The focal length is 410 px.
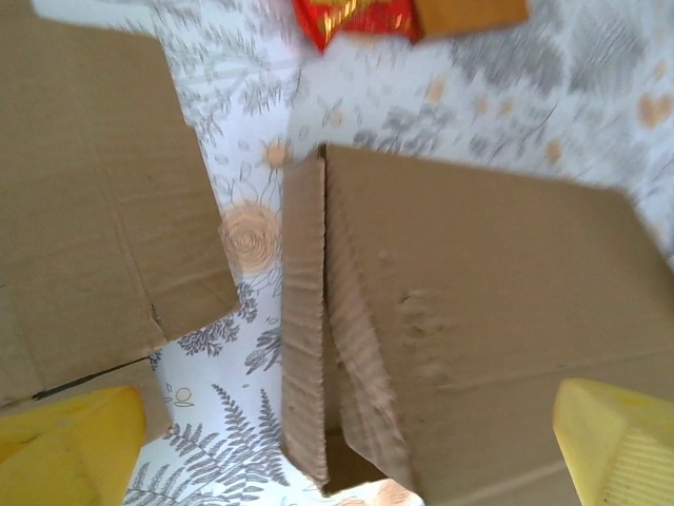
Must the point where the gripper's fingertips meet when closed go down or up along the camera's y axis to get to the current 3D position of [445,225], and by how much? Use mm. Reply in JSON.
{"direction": "up", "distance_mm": 49}

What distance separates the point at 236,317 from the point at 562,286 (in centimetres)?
18.6

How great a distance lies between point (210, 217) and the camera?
0.225m

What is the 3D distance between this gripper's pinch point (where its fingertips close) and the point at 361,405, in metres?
0.081

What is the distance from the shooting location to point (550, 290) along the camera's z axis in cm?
22.3

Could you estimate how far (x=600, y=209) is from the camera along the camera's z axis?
0.303 metres

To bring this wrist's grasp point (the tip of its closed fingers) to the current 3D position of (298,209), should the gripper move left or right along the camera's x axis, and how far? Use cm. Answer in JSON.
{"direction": "left", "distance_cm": 2.4}

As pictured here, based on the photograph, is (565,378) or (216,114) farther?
(216,114)

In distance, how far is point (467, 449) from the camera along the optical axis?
15.0 cm

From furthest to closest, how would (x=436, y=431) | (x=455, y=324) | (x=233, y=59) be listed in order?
(x=233, y=59), (x=455, y=324), (x=436, y=431)

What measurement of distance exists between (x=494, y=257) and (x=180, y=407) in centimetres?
18.4

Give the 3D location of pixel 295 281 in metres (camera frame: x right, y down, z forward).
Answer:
(-0.024, 0.015, 0.218)

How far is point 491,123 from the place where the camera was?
33.3 cm

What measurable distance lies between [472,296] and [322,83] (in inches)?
6.47

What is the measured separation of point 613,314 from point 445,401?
148 mm

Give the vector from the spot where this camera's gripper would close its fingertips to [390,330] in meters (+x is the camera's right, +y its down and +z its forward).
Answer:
(0.018, -0.004, 0.070)

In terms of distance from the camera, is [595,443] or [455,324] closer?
[595,443]

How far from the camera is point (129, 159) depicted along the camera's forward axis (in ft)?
0.638

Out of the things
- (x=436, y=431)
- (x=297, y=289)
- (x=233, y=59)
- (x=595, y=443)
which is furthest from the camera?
(x=233, y=59)

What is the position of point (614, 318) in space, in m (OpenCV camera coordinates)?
(0.161, 0.038, 0.239)

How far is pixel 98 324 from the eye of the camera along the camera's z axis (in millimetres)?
186

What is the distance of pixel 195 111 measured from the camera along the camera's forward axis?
0.226 m

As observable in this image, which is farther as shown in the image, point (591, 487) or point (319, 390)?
point (319, 390)

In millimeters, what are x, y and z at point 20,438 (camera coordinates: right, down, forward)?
(-56, 32, 71)

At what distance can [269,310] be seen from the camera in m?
0.242

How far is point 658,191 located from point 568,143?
16.3 centimetres

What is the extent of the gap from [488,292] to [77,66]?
0.217m
